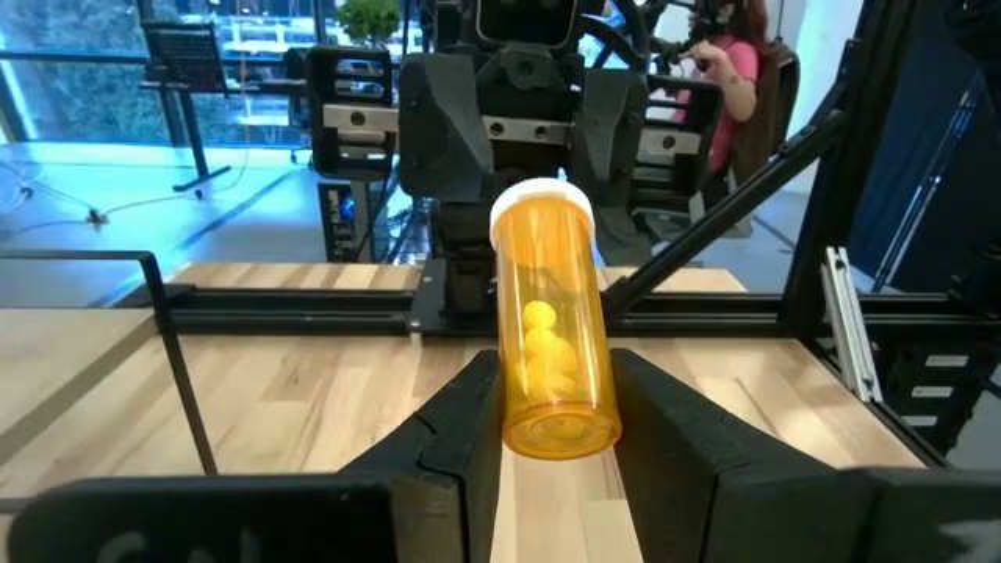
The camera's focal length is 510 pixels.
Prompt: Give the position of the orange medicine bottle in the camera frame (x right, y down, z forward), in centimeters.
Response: (1.0, 2.2, 8.9)

